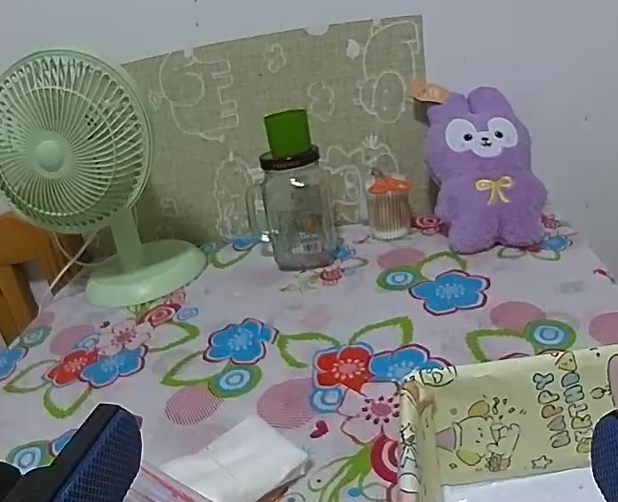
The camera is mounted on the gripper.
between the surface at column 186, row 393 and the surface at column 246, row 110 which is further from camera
The surface at column 246, row 110.
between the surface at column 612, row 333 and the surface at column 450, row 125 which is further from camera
The surface at column 450, row 125.
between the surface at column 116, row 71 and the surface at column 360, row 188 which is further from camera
The surface at column 360, row 188.
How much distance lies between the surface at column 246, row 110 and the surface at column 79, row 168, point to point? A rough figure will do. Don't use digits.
Twenty-seven centimetres.
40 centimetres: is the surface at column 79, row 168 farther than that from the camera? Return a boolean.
True
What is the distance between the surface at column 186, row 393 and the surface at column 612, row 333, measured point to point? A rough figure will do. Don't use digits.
Thirty-eight centimetres.
